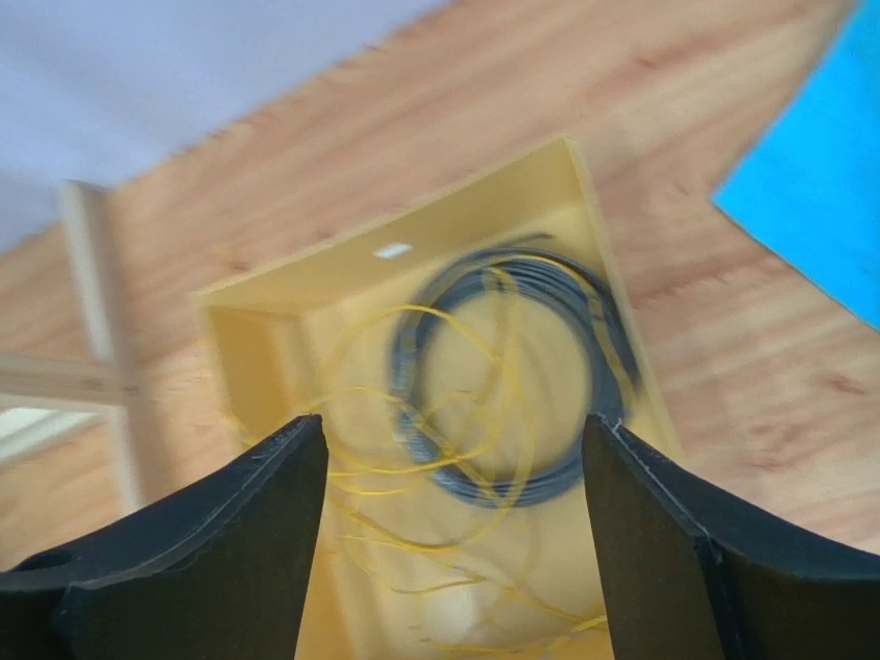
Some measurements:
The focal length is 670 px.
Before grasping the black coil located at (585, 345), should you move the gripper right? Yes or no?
Yes.
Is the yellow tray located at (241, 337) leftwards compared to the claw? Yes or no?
Yes.
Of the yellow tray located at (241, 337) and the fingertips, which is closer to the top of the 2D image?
The yellow tray located at (241, 337).
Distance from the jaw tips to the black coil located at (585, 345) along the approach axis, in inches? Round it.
5 inches.
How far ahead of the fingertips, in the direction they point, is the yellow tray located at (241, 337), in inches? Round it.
5 inches.
